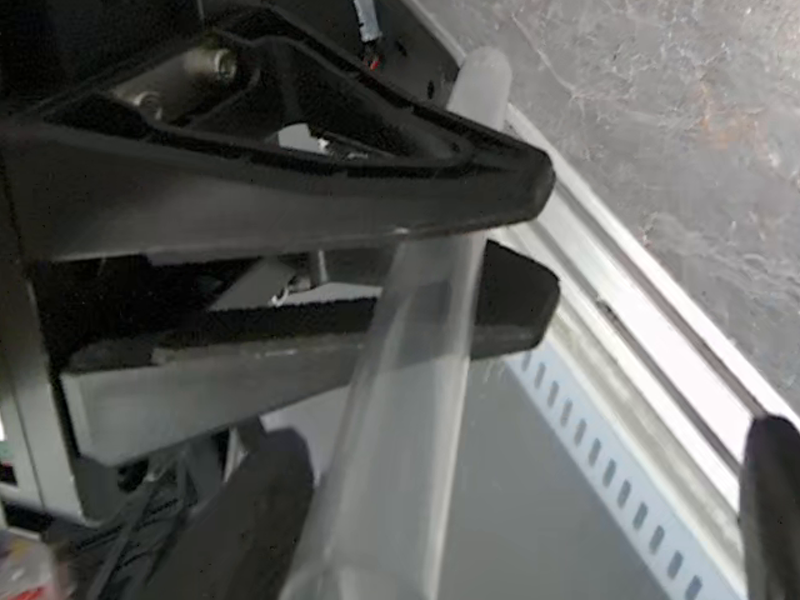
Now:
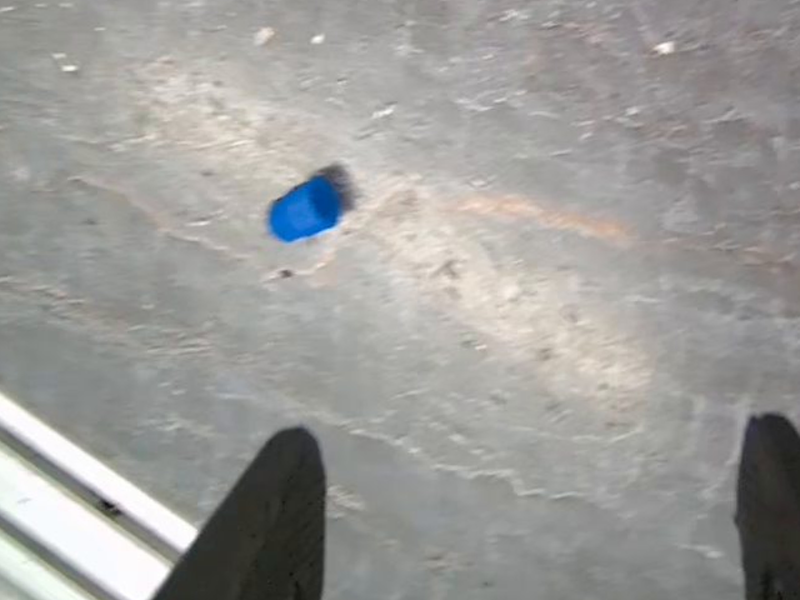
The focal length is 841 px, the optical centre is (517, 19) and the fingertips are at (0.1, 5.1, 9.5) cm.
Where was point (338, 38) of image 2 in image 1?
out of view
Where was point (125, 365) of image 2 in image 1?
out of view
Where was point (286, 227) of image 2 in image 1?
out of view
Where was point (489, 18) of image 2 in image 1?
out of view
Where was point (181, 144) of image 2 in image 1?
out of view
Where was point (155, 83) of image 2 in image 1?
out of view
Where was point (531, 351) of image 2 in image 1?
out of view
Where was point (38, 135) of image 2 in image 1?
[790, 125]
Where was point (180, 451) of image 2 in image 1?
out of view
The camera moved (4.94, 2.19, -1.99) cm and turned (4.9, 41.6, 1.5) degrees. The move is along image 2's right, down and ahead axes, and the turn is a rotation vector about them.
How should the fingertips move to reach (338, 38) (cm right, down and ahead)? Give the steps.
Match in image 1: out of view, so can't triangulate
Estimated depth ≈ 27.2 cm
Right of the camera = (x − centre x) × depth ÷ focal length = (338 − 517) × 27.2 ÷ 841 = -5.8 cm
Down from the camera = (y − centre y) × depth ÷ focal length = (38 − 19) × 27.2 ÷ 841 = 0.6 cm
From the fingertips = (right, down, depth) − fingertips = (-5.8, 0.6, 27.2) − (0.1, 5.1, 9.5) = (-5.9, -4.5, 17.7) cm
Would closing now pinch that exact spot? no
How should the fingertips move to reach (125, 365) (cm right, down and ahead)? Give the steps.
Match in image 1: out of view, so can't triangulate
Estimated depth ≈ 29.6 cm
Right of the camera ≈ -13.8 cm
Down from the camera ≈ 11.4 cm
From the fingertips = (right, down, depth) − fingertips = (-13.8, 11.4, 29.6) − (0.1, 5.1, 9.5) = (-13.9, 6.3, 20.1) cm
Would closing now pinch that exact spot? no
